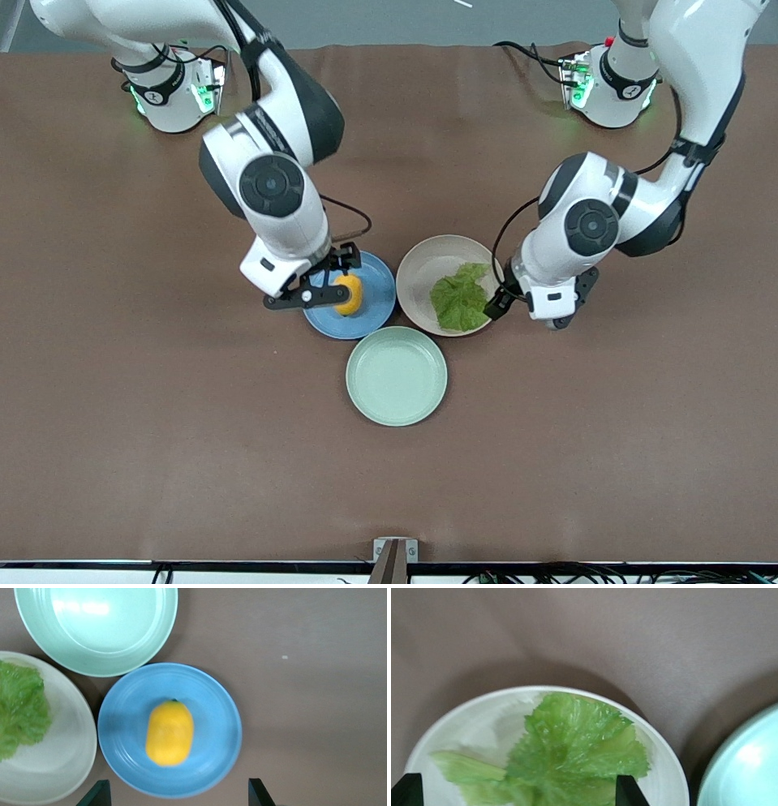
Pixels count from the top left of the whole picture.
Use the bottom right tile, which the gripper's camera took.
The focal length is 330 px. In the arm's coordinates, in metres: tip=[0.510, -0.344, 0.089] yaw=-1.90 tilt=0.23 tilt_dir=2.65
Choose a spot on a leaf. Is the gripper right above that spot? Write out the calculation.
Leaf: pixel (562, 764)
Going straight down, the gripper lands at: (530, 715)
Gap right in the image ≈ 0.024 m
Gap up in the image ≈ -0.043 m
Image right, in the arm's axes = (cos(yaw), sin(yaw)) = (cos(-1.90), sin(-1.90)) = (-0.323, -0.946)
Image up, in the arm's axes = (-sin(yaw), cos(yaw)) = (0.946, -0.323)
Move = gap right * image right + gap up * image up = 0.024 * (-0.323, -0.946) + (-0.043) * (0.946, -0.323) = (-0.048, -0.009) m
Target = tip + move = (0.510, -0.344) + (-0.048, -0.009) = (0.462, -0.353) m
Distance to move = sqrt((-0.048)^2 + (-0.009)^2) = 0.049 m
Lined up (within 0.02 m)? 0.049 >= 0.02, so no
